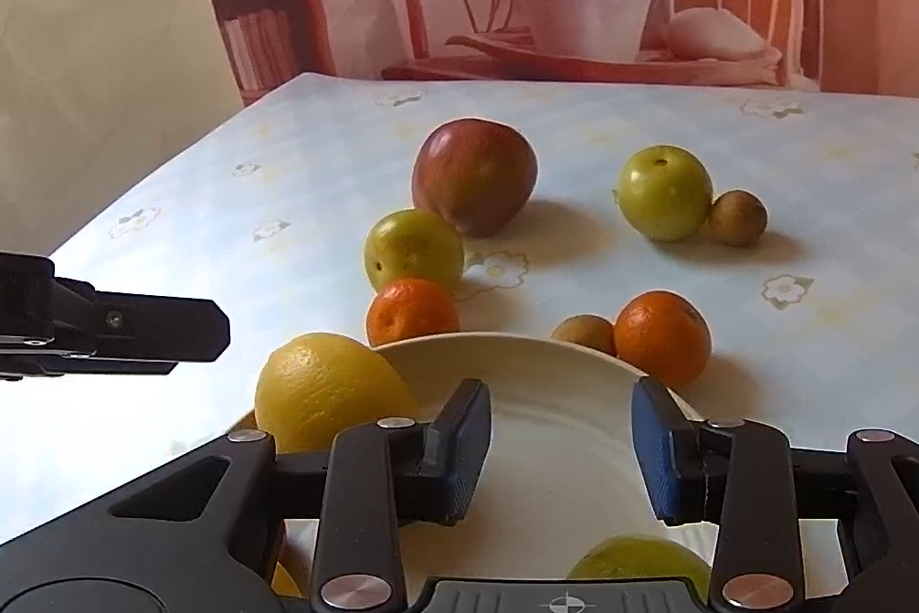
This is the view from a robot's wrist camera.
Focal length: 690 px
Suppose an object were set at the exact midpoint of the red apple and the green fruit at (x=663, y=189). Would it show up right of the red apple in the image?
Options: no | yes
yes
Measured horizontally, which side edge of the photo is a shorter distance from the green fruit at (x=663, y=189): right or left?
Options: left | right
right
